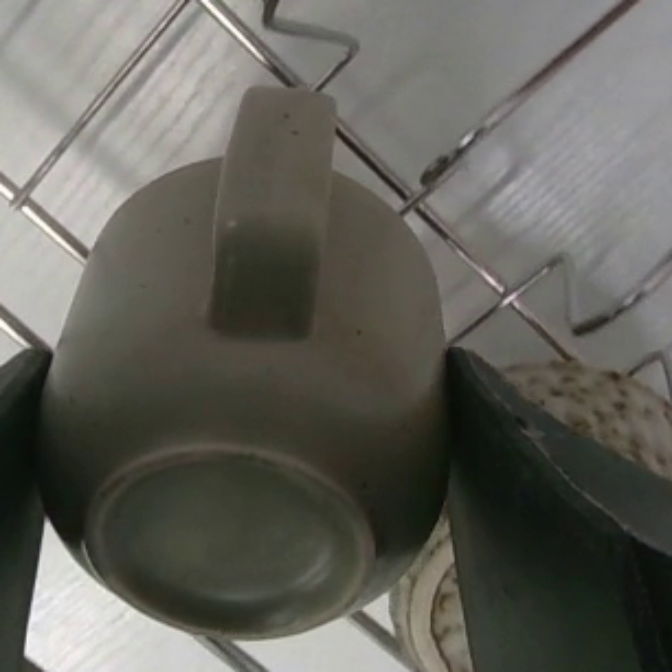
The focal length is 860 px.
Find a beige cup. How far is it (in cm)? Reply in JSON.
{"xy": [244, 418], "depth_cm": 10.5}
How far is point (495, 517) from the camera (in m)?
0.11
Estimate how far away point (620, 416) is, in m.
0.17
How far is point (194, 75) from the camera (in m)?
0.20
